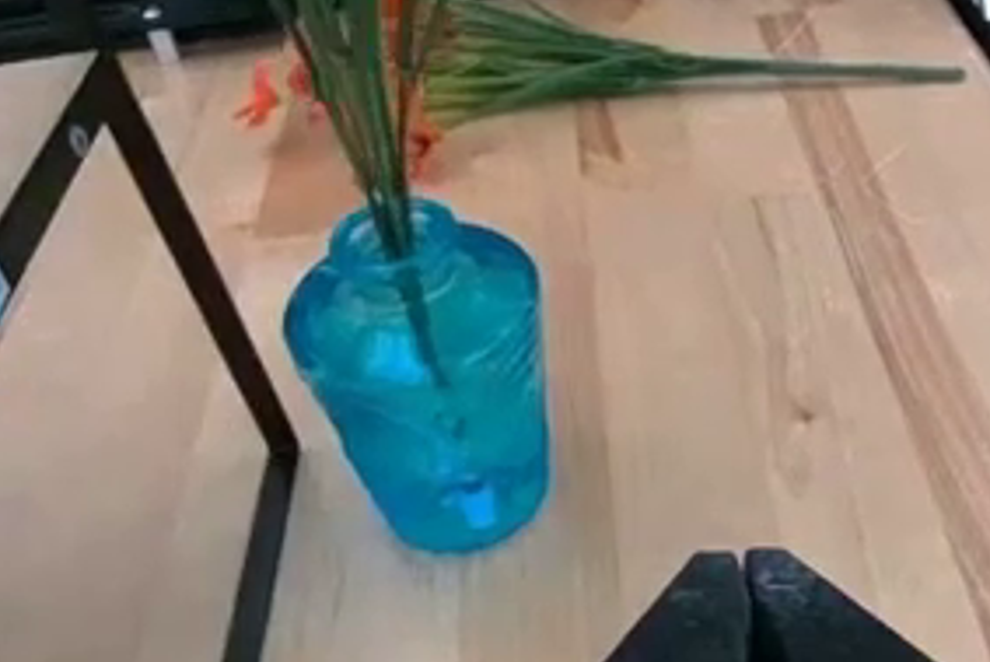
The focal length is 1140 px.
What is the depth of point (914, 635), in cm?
30.7
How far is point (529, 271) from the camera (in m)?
0.318
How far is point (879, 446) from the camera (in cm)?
35.8
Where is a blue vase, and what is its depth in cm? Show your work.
Position in the image: (418, 331)
Opposite edges: (313, 385), (539, 369)
Size in the image = √((539 − 313)² + (385 − 369)²) = 227 px
Real size ≈ 6.2 cm
Depth = focal length × real size ÷ size in the image = 1140 × 6.2 ÷ 227 = 31.1 cm
